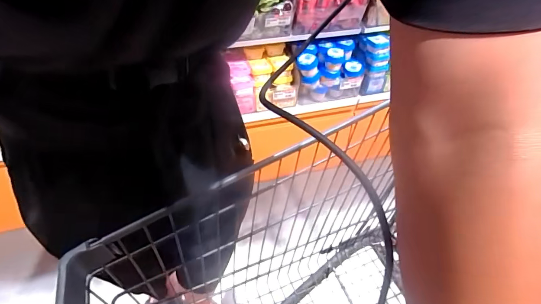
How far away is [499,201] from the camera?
0.435ft

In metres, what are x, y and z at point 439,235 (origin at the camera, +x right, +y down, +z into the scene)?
(0.081, 0.040, 0.158)

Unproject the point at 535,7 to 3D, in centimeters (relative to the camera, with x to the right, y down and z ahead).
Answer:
(9.7, -5.3, 12.1)

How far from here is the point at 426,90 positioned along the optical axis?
146mm

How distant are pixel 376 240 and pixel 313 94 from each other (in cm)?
65.8

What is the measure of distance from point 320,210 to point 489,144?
468mm

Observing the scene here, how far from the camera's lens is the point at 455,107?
0.466 feet

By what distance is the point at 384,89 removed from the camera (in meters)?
1.26

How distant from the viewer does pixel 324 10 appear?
1060 millimetres

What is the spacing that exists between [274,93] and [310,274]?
63.7cm

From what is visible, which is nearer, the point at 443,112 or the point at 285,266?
the point at 443,112

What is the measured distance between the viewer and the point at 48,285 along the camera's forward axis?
1.15 metres

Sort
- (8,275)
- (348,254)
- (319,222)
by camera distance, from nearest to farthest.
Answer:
(319,222) → (348,254) → (8,275)

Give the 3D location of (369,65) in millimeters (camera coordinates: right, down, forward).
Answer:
(358, -315, 1195)

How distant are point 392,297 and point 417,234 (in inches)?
23.70

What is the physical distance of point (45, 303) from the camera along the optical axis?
1.12m

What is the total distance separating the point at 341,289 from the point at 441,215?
59.0cm

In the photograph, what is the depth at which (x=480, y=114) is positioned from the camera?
0.14m

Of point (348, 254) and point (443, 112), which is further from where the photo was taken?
point (348, 254)

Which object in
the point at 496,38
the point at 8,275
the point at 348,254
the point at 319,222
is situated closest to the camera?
the point at 496,38

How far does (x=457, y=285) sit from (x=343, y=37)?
3.899 ft

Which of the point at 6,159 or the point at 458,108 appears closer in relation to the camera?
the point at 458,108

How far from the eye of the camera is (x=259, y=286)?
66.4cm
